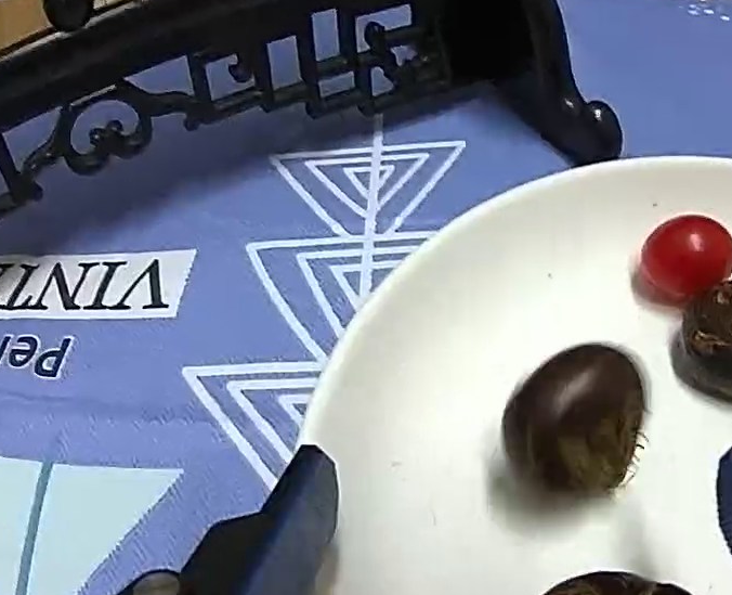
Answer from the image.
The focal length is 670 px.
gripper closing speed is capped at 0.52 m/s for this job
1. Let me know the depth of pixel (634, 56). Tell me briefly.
13.1 inches from the camera.
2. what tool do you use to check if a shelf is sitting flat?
a spirit level
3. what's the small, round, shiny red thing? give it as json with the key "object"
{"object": "cherry tomato"}
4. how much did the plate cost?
can't tell from the photo
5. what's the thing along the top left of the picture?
it's a black, ornate piece with curly scrollwork and a curved foot, like a decorative stand.
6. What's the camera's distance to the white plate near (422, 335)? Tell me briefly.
It's roughly 7.2 inches from the lens.
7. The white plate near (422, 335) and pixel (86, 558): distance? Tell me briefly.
~4.7 inches
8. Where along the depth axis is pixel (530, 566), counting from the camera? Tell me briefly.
The camera is 6.0 inches from pixel (530, 566).
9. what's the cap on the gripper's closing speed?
the closing speed is capped at 0.52 m/s.
